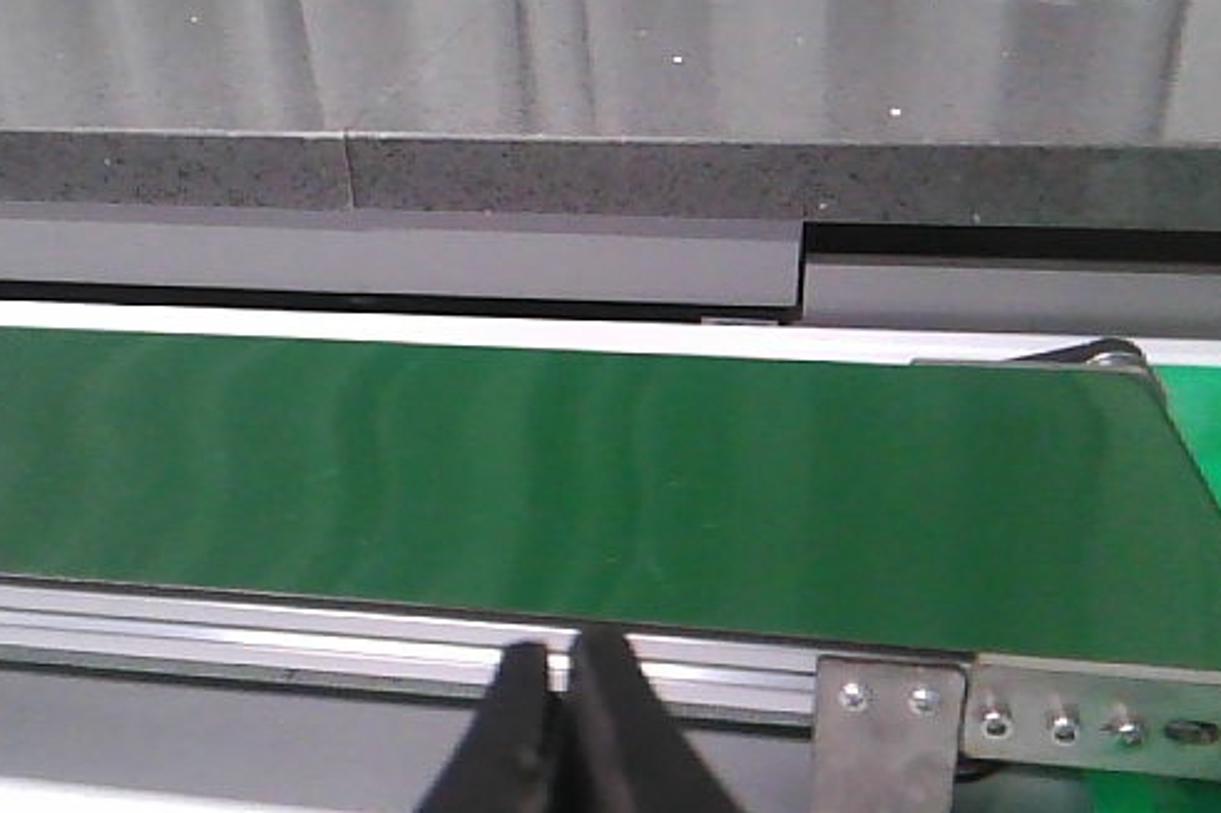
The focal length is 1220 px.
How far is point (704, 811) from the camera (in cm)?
8.2
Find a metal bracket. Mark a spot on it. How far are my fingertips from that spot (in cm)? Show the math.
Where the fingertips would meet: pixel (585, 732), depth ≈ 11.7 cm
Metal bracket: pixel (886, 709), depth ≈ 29.3 cm
Forward = object depth − fingertip depth = 29.3 − 11.7 = 17.6 cm
Right of the fingertips ≈ 7.6 cm
Down from the fingertips ≈ 4.3 cm
Straight-line distance = √(forward² + right² + down²) = √(17.6² + 7.6² + 4.3²) = 19.6 cm
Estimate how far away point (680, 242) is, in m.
0.616
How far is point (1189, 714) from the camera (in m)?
0.278
